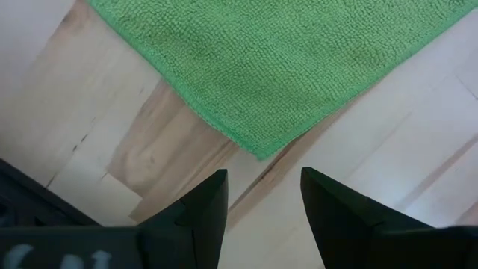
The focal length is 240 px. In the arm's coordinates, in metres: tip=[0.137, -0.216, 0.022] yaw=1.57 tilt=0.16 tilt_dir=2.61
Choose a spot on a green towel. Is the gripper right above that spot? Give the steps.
Green towel: at (266, 62)
Where the gripper would land: (254, 158)
Error right in the image: about 0.006 m
Error up in the image: about 0.053 m
Image right, in the arm's axes = (cos(yaw), sin(yaw)) = (cos(1.57), sin(1.57)) = (0.001, 1.000)
Image up, in the arm's axes = (-sin(yaw), cos(yaw)) = (-1.000, 0.001)
Move = error right * image right + error up * image up = 0.006 * (0.001, 1.000) + 0.053 * (-1.000, 0.001) = (-0.053, 0.006) m
Goal = tip + move = (0.137, -0.216) + (-0.053, 0.006) = (0.084, -0.210) m
Distance to move = sqrt((-0.053)^2 + 0.006^2) = 0.053 m
Lined up (within 0.02 m)? 0.053 >= 0.02, so no
